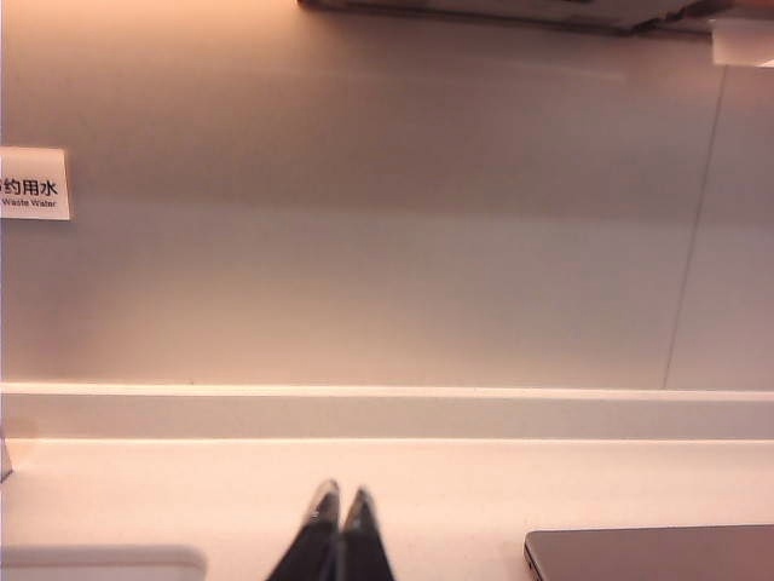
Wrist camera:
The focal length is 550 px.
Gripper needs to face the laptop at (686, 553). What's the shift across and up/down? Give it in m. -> Right: 0.213 metres and down: 0.273 metres
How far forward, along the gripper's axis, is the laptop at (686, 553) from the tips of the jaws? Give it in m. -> 0.190 metres
